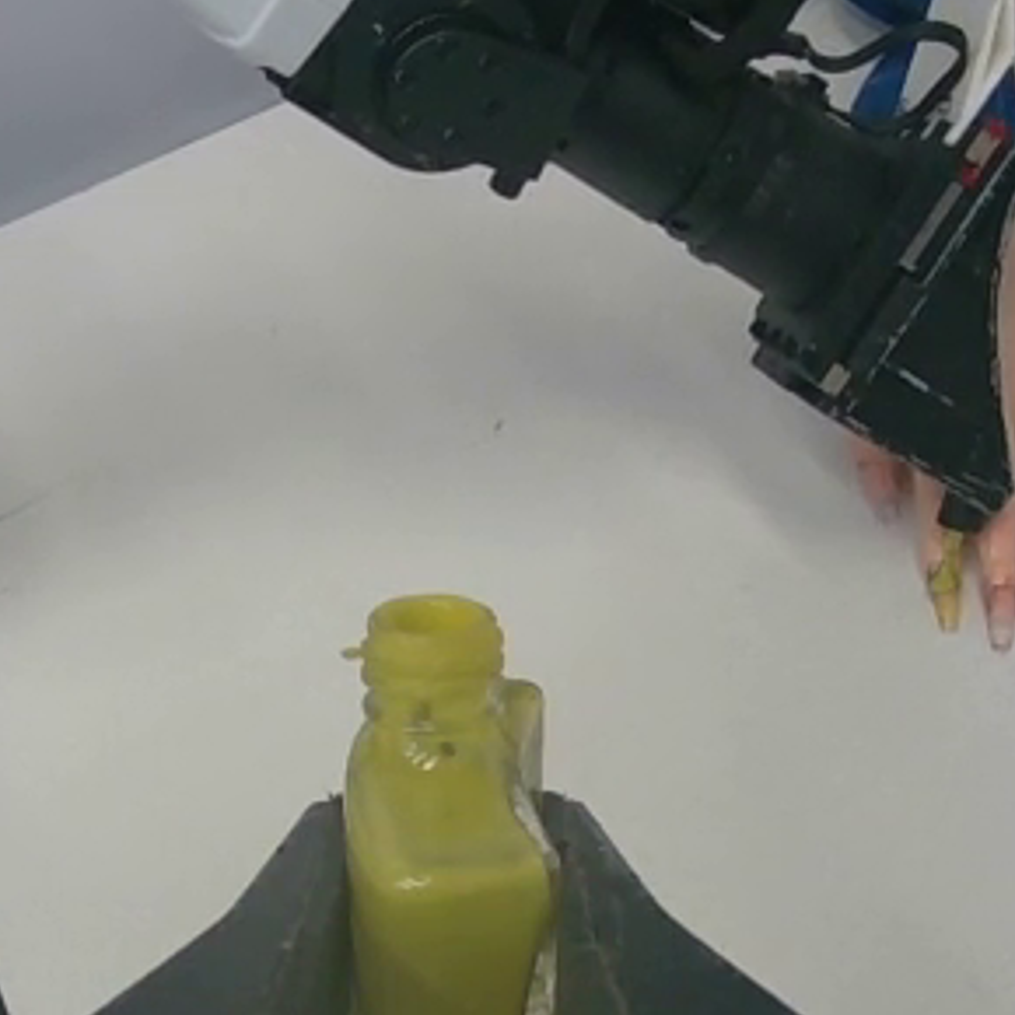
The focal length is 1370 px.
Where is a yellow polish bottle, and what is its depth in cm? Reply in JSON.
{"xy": [453, 869], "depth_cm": 11.0}
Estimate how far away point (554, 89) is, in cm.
37.8
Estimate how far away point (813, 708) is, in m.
0.484
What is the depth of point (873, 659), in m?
0.492
